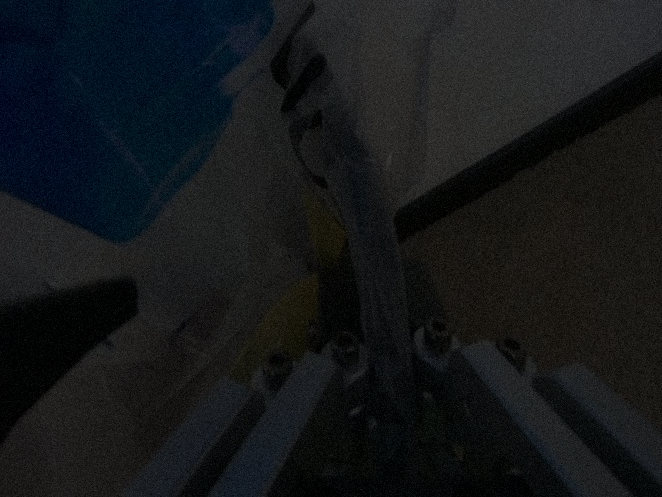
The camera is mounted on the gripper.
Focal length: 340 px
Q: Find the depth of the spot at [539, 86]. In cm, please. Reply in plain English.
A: Measured from the camera, the spot at [539, 86] is 43 cm away.
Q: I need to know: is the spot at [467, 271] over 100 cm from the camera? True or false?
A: false
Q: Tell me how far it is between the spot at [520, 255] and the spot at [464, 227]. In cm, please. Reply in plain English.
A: The straight-line distance between the spot at [520, 255] and the spot at [464, 227] is 8 cm.
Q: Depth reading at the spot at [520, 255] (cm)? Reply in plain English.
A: From the lens, the spot at [520, 255] is about 45 cm away.
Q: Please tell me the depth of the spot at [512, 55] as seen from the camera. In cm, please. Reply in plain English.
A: The depth of the spot at [512, 55] is 40 cm.
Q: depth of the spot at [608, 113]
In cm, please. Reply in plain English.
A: From the lens, the spot at [608, 113] is about 46 cm away.
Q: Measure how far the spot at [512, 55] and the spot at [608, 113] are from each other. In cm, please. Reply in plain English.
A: Going straight from the spot at [512, 55] to the spot at [608, 113] covers 18 cm.
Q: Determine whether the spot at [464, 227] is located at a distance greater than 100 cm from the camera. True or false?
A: false
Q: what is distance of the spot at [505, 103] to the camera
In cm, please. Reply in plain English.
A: In this image, the depth of the spot at [505, 103] is roughly 44 cm.
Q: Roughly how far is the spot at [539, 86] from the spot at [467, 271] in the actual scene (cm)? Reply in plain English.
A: Measured point to point, the spot at [539, 86] and the spot at [467, 271] are 20 cm apart.
